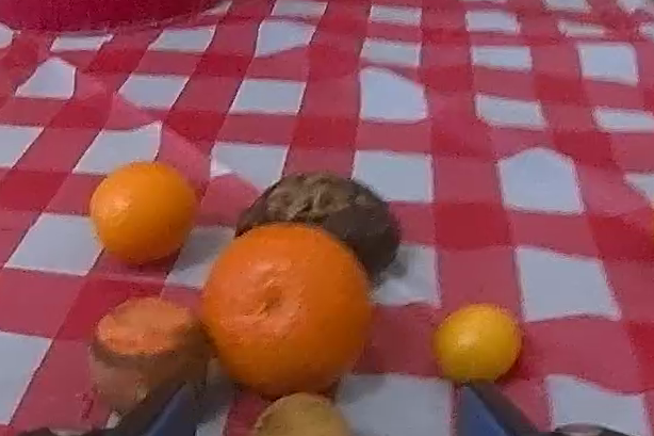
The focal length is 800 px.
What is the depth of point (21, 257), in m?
0.245
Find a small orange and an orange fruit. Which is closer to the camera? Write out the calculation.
Small orange: pixel (146, 204), depth ~ 23.1 cm
Orange fruit: pixel (288, 310), depth ~ 18.0 cm
Compare the depths: 18.0 < 23.1
Closer to the camera: orange fruit
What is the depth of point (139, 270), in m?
0.242
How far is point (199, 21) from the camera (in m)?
0.427
